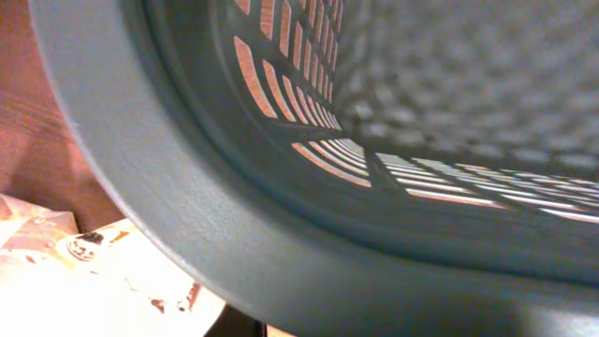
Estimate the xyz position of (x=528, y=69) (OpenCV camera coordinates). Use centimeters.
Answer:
(20.2, -8.8, 26.7)

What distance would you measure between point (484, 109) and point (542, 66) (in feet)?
0.20

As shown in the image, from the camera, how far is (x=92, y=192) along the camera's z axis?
1.217 ft

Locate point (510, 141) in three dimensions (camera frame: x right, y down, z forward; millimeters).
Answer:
(188, -25, 270)

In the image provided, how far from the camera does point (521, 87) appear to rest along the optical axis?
0.27 metres

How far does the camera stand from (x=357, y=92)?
0.29 m

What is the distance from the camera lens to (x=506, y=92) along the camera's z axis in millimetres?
270

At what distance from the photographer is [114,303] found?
0.37 meters

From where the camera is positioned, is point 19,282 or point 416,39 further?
point 19,282

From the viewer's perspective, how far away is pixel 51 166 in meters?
0.38

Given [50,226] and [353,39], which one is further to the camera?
[50,226]

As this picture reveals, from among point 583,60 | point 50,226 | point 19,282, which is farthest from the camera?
point 19,282

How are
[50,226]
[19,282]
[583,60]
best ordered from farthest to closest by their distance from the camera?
[19,282] > [50,226] > [583,60]

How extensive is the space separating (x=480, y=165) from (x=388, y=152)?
0.269 ft

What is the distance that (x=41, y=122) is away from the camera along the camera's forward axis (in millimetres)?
379

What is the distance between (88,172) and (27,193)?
9.3 cm

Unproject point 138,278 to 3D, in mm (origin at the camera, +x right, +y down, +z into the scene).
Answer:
(-169, 114, 314)

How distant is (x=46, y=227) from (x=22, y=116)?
0.16m

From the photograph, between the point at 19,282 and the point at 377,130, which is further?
the point at 19,282

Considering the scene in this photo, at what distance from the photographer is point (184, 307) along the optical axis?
0.35 metres

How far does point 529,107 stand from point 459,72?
68 mm

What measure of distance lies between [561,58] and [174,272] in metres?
0.42

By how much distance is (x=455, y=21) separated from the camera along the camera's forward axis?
27.5cm
